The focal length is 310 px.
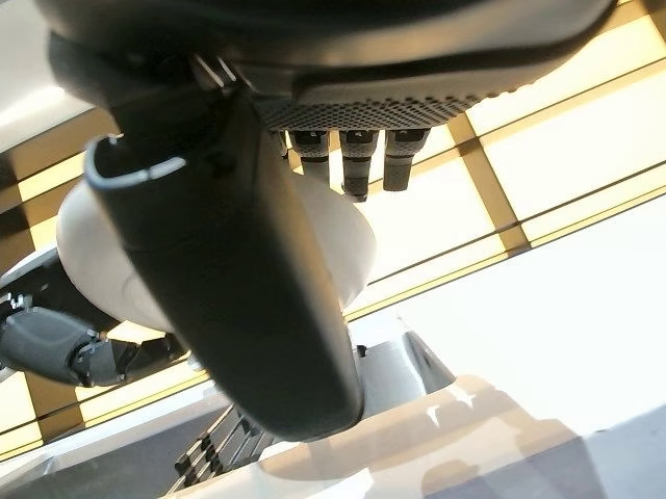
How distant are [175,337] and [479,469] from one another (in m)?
0.20

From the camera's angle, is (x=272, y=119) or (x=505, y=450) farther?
(x=505, y=450)

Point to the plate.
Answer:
[333,239]

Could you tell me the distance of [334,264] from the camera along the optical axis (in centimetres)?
15.4

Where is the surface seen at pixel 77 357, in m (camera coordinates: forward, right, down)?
(0.222, -0.176, 0.070)

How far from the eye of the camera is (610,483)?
0.12m

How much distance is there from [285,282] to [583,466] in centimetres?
15.2

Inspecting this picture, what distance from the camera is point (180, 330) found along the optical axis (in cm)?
6.8

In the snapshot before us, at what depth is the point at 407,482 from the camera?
149 mm

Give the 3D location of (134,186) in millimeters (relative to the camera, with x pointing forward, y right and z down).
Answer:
(49, -30, -11)

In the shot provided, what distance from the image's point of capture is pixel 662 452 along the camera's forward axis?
0.397 feet

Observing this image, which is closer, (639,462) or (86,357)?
(639,462)

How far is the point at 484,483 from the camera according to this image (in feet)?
0.45

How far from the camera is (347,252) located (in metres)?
0.16

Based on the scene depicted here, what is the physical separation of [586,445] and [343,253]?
0.435ft

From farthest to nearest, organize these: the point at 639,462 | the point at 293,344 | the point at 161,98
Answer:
the point at 639,462 > the point at 293,344 > the point at 161,98

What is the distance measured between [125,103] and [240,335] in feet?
0.15

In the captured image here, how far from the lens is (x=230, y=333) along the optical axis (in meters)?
0.07
